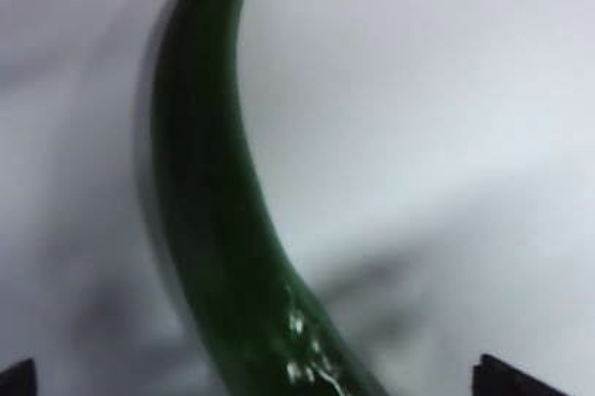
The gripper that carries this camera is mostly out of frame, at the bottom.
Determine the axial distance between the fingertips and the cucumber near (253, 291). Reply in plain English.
Around 0.8 cm forward.
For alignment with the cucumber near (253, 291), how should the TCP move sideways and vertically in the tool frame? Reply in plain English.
That's 0.1 cm to the left and 1.6 cm up.
